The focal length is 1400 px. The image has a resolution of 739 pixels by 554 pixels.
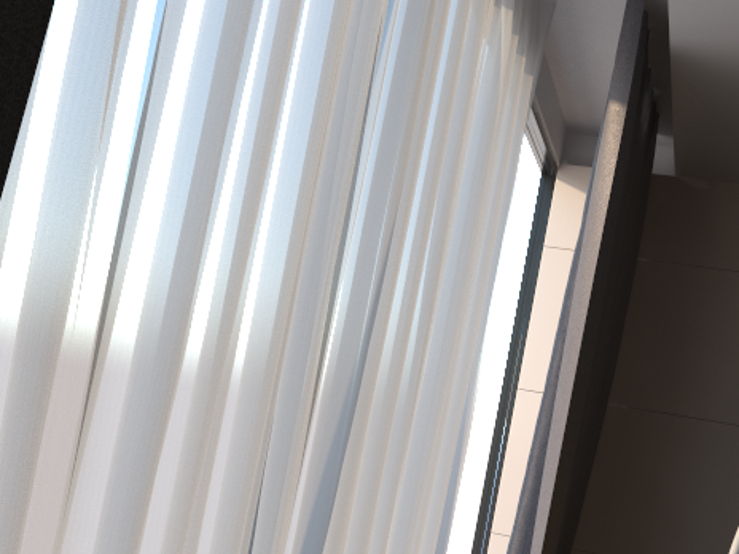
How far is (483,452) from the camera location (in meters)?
6.14

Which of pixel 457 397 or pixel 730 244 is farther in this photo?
pixel 730 244

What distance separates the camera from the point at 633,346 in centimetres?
642

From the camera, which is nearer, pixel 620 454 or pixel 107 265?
pixel 107 265

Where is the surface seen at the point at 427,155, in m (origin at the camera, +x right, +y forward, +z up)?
(0.15, 3.57, 0.30)

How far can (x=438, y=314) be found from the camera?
4.13 metres

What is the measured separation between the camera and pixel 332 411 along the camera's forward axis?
119 inches

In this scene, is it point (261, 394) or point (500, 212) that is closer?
point (261, 394)

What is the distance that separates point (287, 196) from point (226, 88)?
471mm

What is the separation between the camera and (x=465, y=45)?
151 inches

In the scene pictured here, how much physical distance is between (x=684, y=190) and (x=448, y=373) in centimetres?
272

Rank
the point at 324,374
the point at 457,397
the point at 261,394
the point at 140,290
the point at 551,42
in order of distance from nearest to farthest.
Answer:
the point at 140,290, the point at 261,394, the point at 324,374, the point at 457,397, the point at 551,42

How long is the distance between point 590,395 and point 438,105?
81.7 inches

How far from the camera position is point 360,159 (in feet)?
9.75

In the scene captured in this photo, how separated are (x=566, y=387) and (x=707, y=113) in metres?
1.44

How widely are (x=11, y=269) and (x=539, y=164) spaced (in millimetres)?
4900

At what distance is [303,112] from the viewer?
8.18 feet

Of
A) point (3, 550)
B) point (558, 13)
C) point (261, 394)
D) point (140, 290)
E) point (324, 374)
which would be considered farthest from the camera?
point (558, 13)

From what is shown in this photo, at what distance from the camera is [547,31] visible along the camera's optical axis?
501cm

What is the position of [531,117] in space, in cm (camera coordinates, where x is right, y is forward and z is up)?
(66, 578, 66)

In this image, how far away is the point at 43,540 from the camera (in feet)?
5.85

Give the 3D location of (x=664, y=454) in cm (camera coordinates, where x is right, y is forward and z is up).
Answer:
(134, 626, -81)

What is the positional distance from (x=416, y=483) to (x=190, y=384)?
1970 mm
